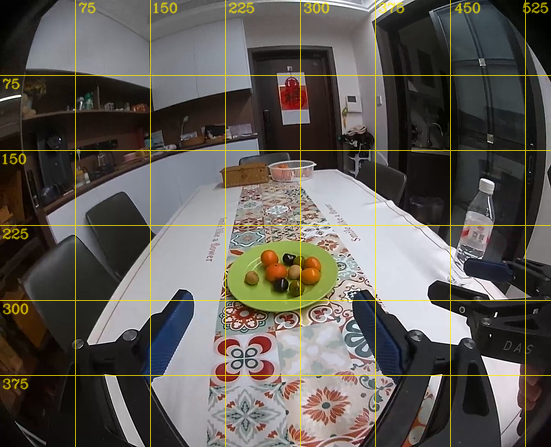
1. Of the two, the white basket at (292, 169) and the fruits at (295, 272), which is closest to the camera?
the fruits
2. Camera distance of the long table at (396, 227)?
about 55.5 centimeters
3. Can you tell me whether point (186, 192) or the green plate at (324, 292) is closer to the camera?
the green plate at (324, 292)
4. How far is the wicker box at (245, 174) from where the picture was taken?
about 111.3 centimeters
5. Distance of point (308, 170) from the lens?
about 110.1 centimeters
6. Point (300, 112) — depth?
about 221.3 centimeters
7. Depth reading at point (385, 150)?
about 179.7 centimeters
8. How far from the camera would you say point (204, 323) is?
about 33.4 centimeters
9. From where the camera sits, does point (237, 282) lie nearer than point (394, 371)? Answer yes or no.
no
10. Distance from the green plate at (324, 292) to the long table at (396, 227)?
about 36.8 centimeters
